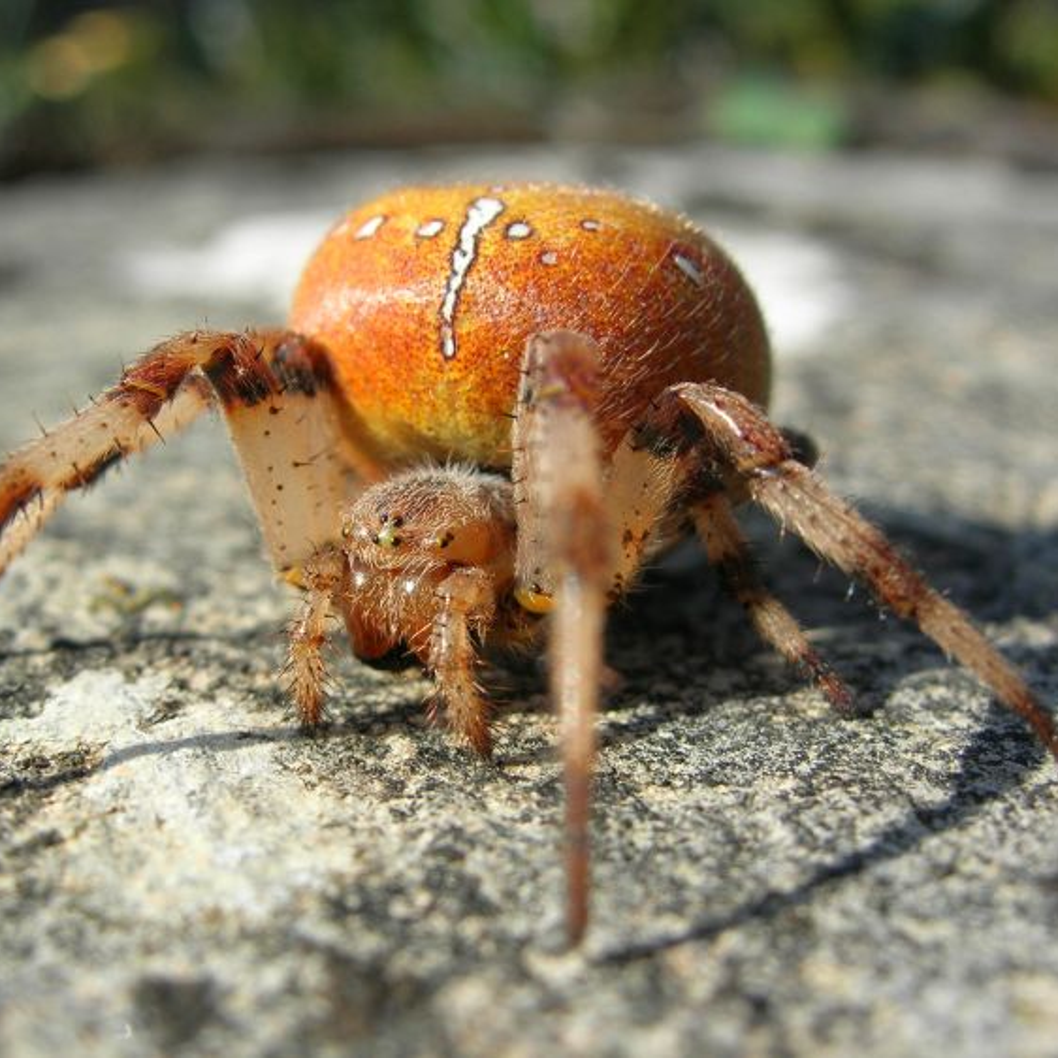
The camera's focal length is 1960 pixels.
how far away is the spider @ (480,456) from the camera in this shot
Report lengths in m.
0.053m
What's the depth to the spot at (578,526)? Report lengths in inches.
1.7in
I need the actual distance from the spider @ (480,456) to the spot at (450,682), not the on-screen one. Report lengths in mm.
7mm
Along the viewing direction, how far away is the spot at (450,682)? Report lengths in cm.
4.9cm
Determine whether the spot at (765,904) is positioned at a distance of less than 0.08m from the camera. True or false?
true
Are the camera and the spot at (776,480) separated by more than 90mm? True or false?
false
